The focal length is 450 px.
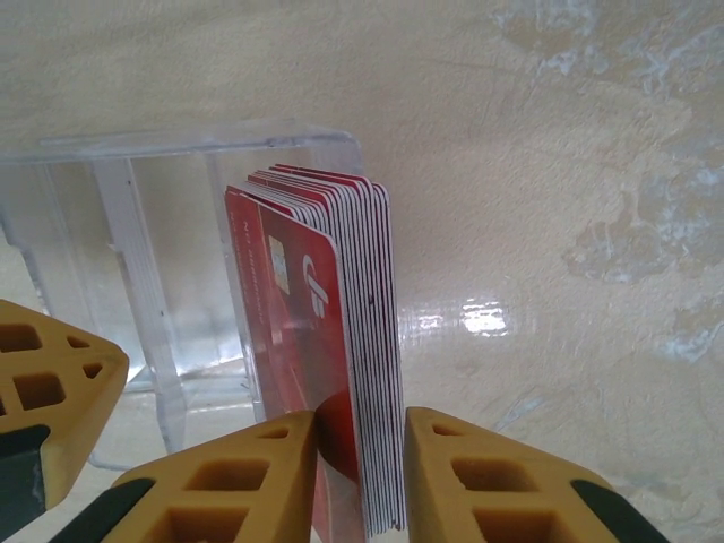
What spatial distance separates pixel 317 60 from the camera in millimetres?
144

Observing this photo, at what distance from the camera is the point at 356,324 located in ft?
0.26

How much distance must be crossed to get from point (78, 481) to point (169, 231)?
142 millimetres

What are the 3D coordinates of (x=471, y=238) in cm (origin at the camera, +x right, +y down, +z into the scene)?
(4.1, -1.1, 16.4)

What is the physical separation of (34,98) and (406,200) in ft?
0.44

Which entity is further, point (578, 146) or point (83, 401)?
point (578, 146)

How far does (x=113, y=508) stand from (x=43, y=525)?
0.768ft

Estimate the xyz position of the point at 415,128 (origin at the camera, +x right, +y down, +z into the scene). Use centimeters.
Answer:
(1.9, -4.7, 15.1)

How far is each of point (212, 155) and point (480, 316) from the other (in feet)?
0.38

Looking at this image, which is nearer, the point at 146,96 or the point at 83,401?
the point at 83,401

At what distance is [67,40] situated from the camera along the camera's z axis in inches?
5.70

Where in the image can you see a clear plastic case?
(147, 226)

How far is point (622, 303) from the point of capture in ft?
0.56

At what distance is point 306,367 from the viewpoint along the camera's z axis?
9.6 centimetres

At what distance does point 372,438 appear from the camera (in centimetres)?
8.6

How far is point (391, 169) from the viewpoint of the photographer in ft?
0.51

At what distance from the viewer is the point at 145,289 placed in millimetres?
176

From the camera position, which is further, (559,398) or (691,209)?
(559,398)
